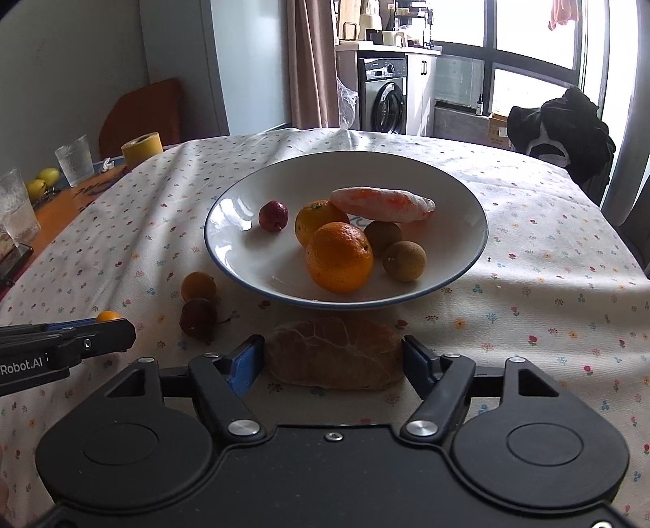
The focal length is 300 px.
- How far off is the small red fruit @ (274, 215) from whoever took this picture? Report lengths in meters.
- around 0.234 meters
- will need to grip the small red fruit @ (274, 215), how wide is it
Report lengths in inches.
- around 1.0 inches
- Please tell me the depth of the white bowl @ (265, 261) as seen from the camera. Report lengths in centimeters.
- around 21.5 centimeters
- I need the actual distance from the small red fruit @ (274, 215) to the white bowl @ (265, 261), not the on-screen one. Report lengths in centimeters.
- around 4.1 centimeters
